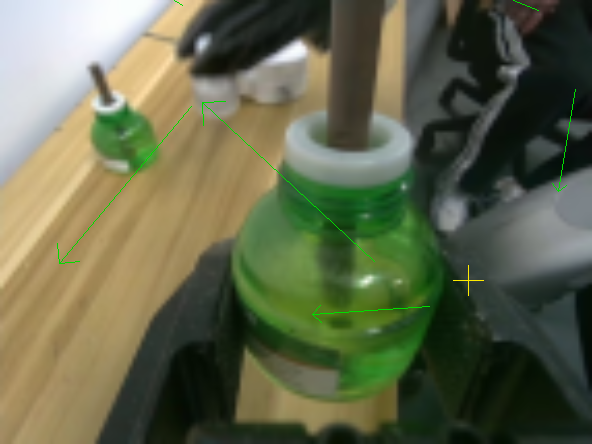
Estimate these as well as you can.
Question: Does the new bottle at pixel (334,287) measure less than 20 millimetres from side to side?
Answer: nope

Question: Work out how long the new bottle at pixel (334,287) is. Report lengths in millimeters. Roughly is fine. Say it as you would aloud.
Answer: fifty-seven millimetres

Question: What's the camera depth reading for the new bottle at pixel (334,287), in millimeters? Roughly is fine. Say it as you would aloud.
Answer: sixty-three millimetres

